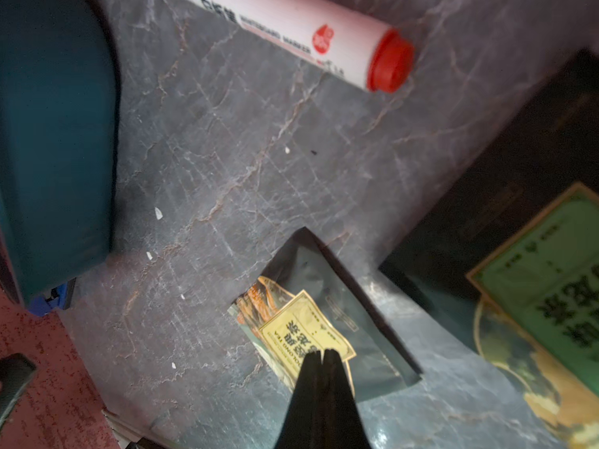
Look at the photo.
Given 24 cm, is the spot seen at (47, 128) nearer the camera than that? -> Yes.
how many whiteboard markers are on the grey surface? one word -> One
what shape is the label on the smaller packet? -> It's a rectangle with notched corners.
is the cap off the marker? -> No, it's on.
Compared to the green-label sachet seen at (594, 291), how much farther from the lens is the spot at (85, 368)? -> About 52.7 cm.
